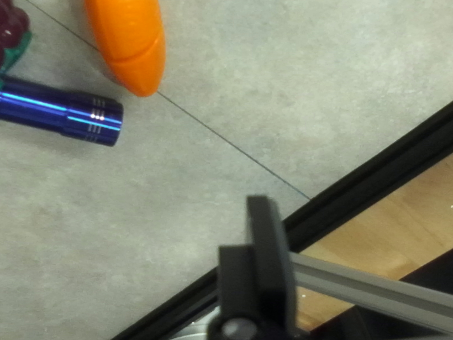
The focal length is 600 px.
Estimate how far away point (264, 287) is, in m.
0.112
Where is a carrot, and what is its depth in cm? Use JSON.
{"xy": [122, 5], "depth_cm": 26.5}
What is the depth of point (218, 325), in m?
0.107
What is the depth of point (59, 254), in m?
0.428
